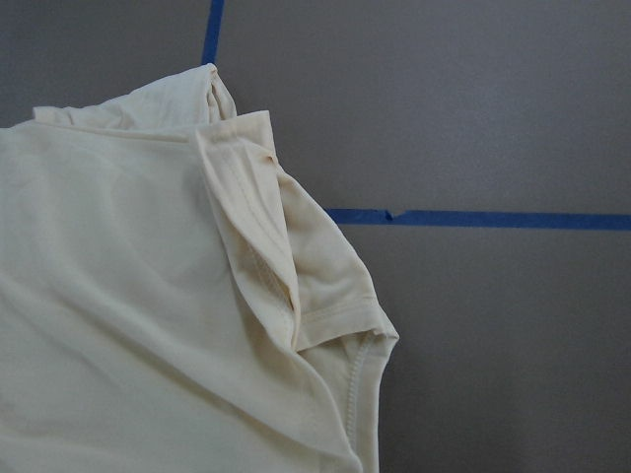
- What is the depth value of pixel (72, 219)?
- roughly 26.3 cm
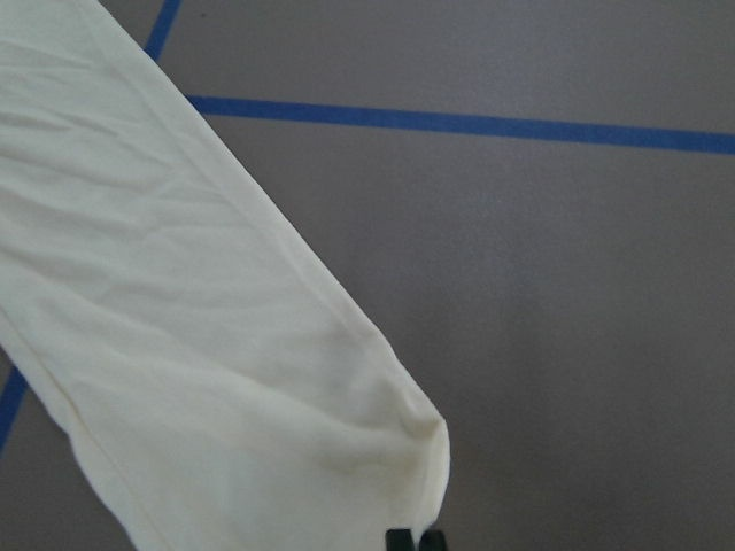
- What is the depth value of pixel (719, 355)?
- roughly 19.1 cm
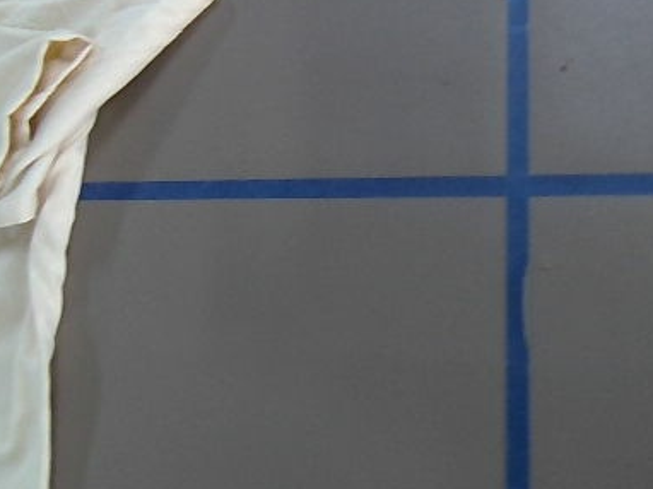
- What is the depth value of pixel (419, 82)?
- roughly 37.6 cm
